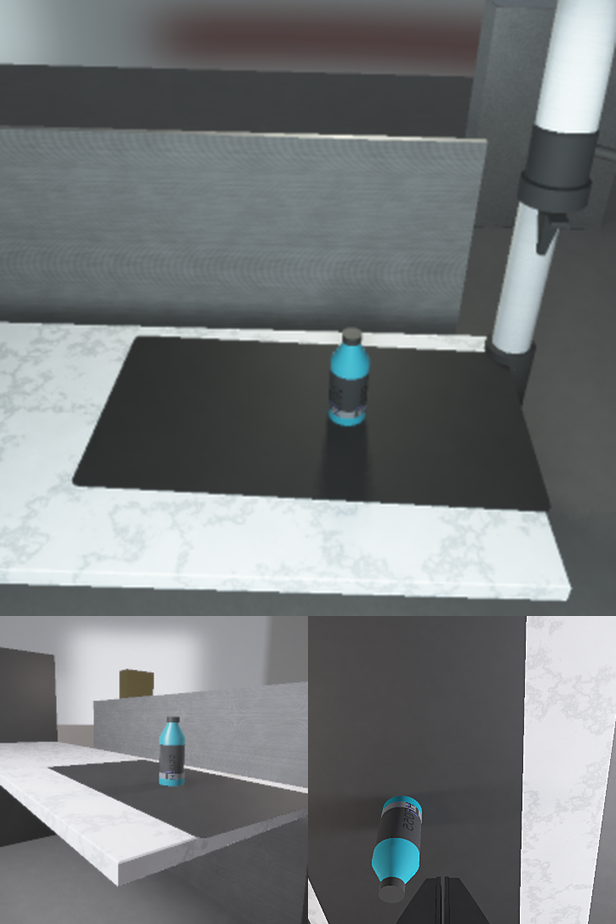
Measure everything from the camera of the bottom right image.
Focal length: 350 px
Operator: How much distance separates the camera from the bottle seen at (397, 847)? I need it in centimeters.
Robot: The bottle seen at (397, 847) sits about 42.1 cm away.
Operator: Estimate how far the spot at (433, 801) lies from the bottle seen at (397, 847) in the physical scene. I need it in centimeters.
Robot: Straight line: 11.9 cm.
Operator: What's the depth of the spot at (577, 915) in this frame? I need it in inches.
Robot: It's about 26.9 in away.
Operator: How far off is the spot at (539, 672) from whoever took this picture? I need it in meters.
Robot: 0.437 m.
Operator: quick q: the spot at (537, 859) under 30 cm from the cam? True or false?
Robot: False.
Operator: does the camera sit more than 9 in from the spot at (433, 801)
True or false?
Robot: True.
